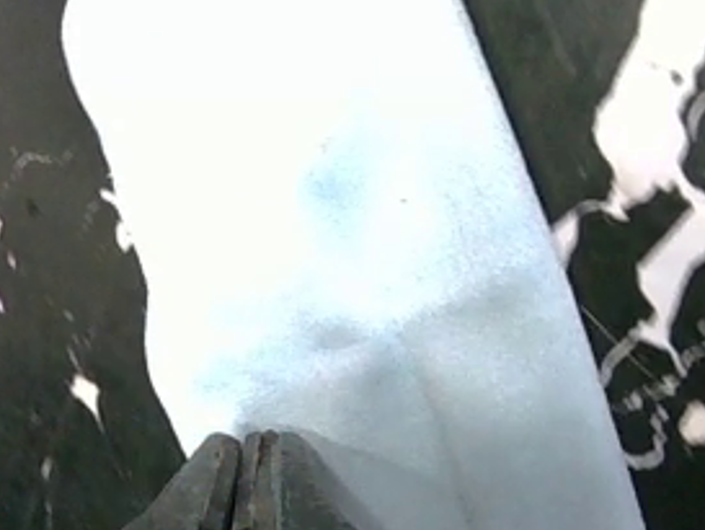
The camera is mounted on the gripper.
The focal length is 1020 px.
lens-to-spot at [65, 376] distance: 0.172 metres
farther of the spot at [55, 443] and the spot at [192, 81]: The spot at [55, 443]
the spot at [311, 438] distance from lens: 0.148 metres
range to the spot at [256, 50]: 0.146 metres
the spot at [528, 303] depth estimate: 0.131 metres
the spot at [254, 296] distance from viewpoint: 0.149 metres
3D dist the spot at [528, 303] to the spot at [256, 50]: 0.052 metres
